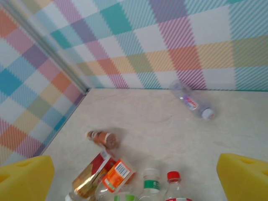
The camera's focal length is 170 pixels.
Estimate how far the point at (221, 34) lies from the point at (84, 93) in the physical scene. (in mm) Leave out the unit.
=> 792
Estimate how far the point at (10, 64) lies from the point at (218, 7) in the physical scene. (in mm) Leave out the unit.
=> 797
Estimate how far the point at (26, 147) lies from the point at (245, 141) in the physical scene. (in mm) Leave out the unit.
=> 872
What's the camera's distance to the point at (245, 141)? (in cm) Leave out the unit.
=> 39.4
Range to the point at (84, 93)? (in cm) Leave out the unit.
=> 99.8
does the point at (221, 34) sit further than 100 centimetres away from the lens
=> no
